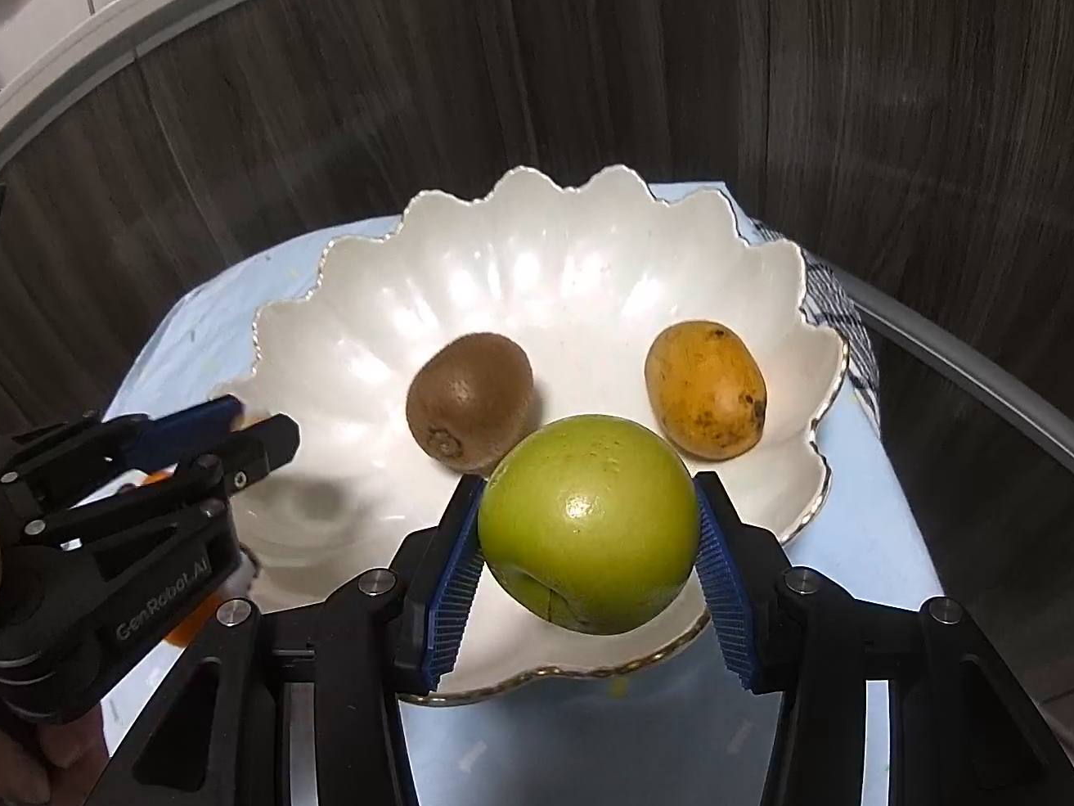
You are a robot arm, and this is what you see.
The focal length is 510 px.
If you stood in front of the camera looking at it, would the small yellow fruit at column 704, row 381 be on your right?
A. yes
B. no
B.
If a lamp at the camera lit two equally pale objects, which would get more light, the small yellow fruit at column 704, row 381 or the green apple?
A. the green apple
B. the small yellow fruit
A.
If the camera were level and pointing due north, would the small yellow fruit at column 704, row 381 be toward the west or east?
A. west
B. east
B.
